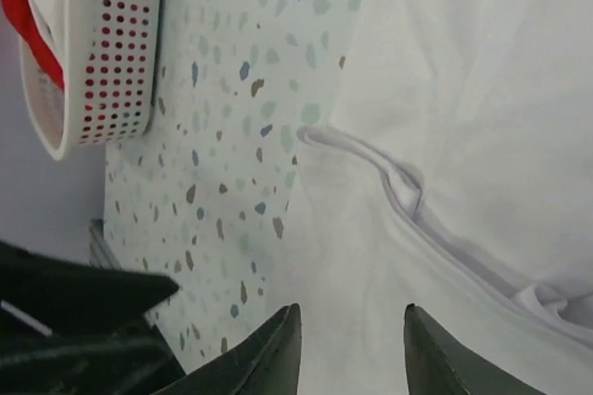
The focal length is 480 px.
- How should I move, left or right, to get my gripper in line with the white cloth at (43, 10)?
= left
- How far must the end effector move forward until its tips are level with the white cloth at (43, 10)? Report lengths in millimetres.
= 339
